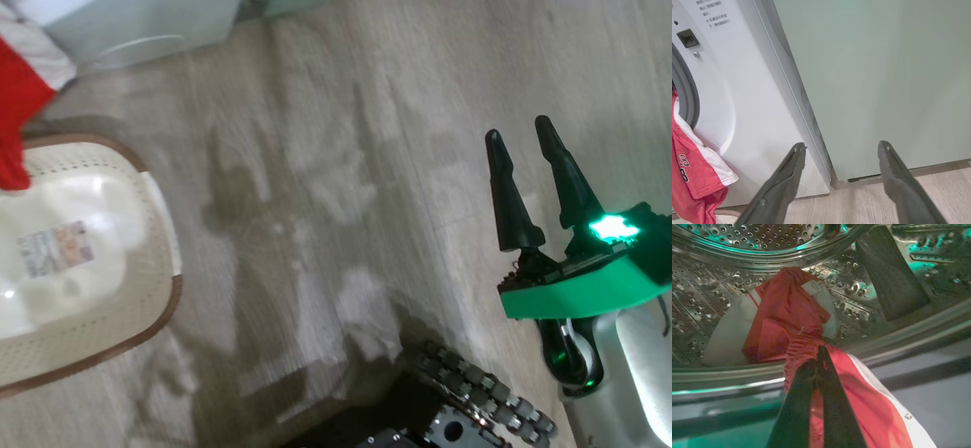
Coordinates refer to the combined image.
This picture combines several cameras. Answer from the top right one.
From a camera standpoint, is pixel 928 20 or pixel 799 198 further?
pixel 799 198

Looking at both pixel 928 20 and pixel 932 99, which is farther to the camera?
pixel 932 99

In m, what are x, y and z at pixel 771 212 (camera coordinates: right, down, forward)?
(-0.018, 0.036, 0.064)

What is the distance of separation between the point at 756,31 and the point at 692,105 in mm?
198

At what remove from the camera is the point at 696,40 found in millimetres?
267

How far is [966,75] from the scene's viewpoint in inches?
10.97

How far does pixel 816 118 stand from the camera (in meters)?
0.338

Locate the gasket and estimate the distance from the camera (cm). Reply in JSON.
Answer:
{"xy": [684, 83], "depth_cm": 31.3}

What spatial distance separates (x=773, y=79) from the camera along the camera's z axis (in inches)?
11.23

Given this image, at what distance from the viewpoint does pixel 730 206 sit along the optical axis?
569 mm

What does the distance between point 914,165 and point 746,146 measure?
15.98 inches

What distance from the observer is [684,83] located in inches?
12.30

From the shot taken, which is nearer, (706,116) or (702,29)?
(702,29)

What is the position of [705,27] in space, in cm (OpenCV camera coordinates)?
(-14.6, -10.6, 23.9)

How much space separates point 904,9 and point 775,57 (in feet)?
0.624

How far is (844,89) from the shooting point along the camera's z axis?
0.299 m

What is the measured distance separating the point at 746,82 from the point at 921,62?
0.273m

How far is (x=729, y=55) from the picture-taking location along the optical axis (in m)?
0.261
